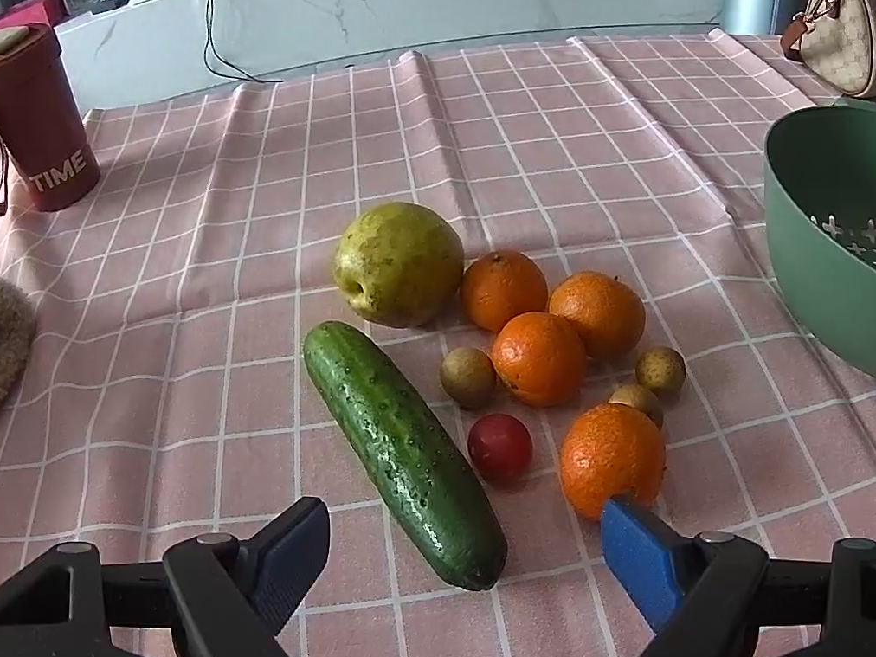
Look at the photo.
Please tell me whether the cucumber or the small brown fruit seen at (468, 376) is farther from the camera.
the small brown fruit
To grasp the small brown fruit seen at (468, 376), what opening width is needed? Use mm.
25 mm
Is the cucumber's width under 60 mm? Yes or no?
yes
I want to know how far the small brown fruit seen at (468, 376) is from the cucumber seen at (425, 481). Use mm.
65 mm
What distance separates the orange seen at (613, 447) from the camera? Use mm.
234 mm
